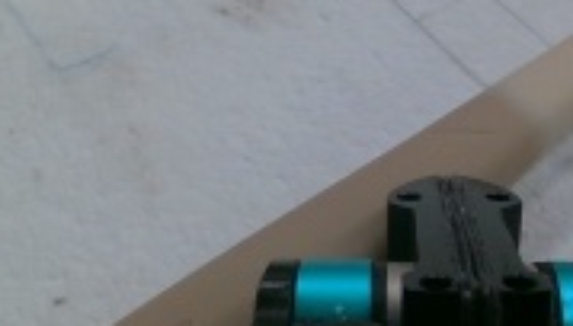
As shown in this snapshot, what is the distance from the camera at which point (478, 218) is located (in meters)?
0.086

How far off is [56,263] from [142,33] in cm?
5.7

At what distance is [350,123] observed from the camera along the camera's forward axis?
138mm

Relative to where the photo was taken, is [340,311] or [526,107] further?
[526,107]

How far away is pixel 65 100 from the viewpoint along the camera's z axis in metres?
0.146

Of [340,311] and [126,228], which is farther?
[126,228]

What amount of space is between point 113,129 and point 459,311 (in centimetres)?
8.9

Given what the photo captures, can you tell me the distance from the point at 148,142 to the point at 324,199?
4.7cm

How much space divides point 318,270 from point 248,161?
55 millimetres

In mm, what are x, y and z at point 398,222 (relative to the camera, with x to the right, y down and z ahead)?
(15, 8, 91)

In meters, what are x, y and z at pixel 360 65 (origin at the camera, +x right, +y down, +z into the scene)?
(0.016, -0.020, 0.148)

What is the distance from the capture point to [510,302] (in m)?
0.070

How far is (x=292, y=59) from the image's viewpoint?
150mm

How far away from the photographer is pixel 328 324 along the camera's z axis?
2.85 inches

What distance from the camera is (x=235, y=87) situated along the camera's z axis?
14.6 centimetres

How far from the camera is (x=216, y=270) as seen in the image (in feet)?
0.328

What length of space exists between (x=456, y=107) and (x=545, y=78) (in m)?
0.020

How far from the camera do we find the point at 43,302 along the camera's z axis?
0.391ft

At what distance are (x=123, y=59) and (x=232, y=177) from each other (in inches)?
1.56

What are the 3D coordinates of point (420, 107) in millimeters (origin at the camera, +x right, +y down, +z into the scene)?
(27, -11, 140)
